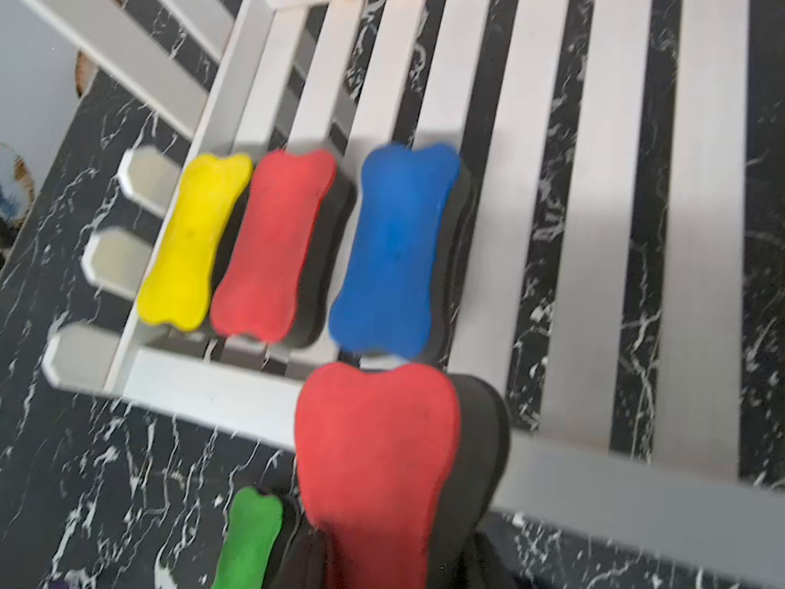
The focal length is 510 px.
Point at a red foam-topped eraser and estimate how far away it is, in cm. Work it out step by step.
Pixel: (257, 309)
Endpoints: (254, 337), (314, 150)
Apparent size = √((314 - 254)² + (337 - 150)²) = 196 px
True size ≈ 7.0 cm
Distance from the camera = focal length · true size / apparent size = 510 · 7.0 / 196 = 18.2 cm
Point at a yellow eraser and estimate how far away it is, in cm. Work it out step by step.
Pixel: (175, 292)
Endpoints: (166, 323), (219, 157)
Apparent size = √((219 - 166)² + (323 - 157)²) = 174 px
True size ≈ 6.7 cm
Distance from the camera = focal length · true size / apparent size = 510 · 6.7 / 174 = 19.6 cm
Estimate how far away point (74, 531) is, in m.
0.38
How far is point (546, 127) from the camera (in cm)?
18.9
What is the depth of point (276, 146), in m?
0.25
